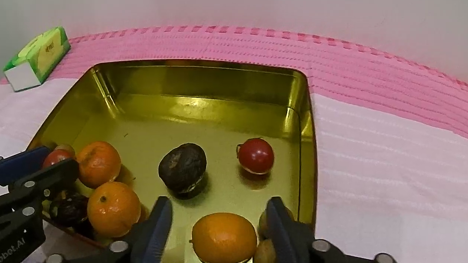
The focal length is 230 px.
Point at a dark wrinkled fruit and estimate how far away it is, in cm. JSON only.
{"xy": [183, 168], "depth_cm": 16.0}
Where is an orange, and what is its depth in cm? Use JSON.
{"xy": [225, 238], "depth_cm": 12.2}
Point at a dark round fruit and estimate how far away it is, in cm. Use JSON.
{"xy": [70, 209], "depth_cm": 13.8}
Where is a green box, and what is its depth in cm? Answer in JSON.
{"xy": [38, 58], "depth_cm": 29.6}
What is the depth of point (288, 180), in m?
0.178
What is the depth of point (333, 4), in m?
0.274
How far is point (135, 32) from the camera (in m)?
0.376
